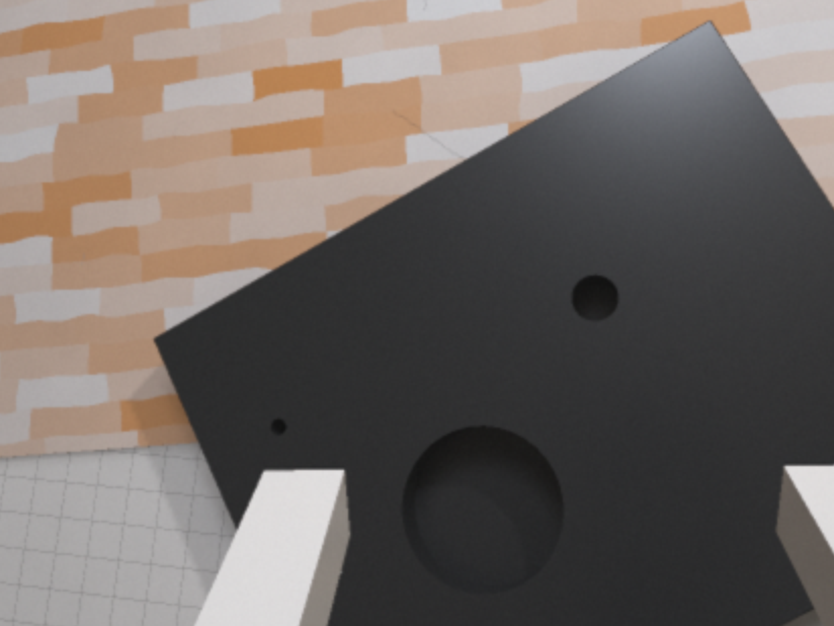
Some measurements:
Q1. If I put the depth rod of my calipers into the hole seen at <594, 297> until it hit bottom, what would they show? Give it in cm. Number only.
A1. 1.3

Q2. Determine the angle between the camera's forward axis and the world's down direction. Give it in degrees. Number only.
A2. 16

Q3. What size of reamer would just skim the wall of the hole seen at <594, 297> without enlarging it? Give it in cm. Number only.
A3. 1.2

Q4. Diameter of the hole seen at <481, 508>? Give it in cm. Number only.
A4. 4.2

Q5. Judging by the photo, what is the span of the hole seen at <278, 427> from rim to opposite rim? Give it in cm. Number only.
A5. 0.4

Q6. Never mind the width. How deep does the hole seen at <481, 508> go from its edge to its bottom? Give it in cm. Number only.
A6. 1.4

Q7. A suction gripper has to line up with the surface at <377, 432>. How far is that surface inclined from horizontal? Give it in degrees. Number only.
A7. 0

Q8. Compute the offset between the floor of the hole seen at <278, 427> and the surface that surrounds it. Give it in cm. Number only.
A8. 0.7

